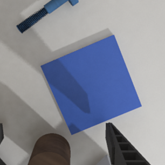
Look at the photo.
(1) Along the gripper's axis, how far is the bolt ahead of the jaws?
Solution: 1.7 cm
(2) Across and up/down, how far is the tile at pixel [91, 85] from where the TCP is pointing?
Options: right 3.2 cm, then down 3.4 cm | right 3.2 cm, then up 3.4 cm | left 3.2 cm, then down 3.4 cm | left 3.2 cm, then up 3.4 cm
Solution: right 3.2 cm, then up 3.4 cm
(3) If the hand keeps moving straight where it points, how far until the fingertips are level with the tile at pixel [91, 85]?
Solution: 1.8 cm
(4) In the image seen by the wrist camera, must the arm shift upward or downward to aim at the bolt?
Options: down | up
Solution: up
